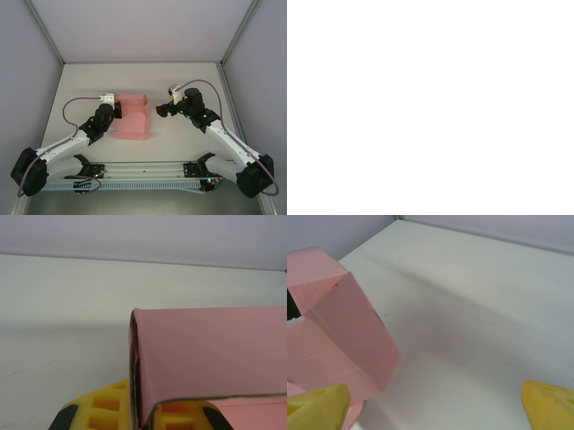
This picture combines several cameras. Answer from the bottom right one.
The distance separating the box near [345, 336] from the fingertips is 0.088m.
